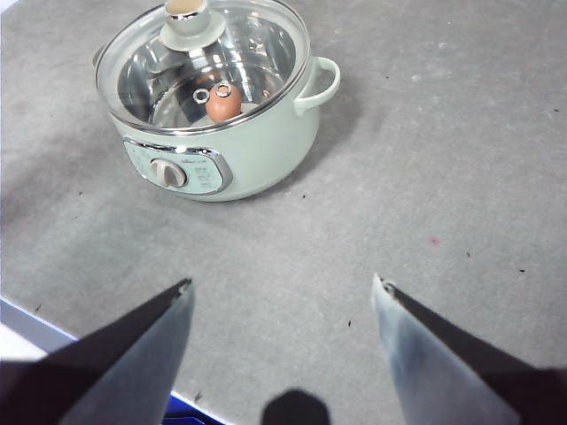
What's the offset between my fingertips and the seated lid, per axis of my own frame? -> That's 11.1 centimetres to the left, 5.9 centimetres up and 42.9 centimetres forward.
Which way is the egg from the fingertips, left or right, and how far? -> Estimate: 7.5 centimetres to the left.
Compute the distance along the gripper's forward axis from the finger tips to the egg. -> About 35.7 centimetres.
Determine if the end effector, advanced 40 centimetres along its pointing direction, would still be short of the pot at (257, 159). -> No.
